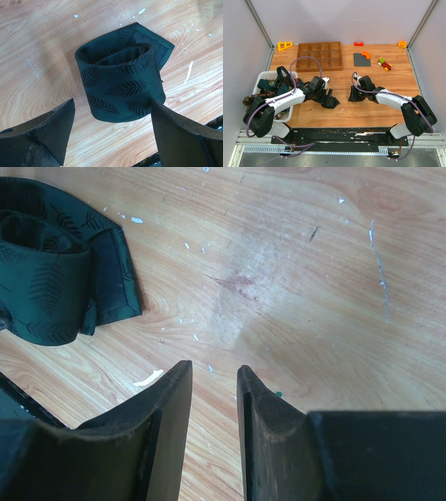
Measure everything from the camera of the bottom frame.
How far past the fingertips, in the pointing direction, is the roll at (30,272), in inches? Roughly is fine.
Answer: 2
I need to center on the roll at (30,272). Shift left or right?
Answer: left
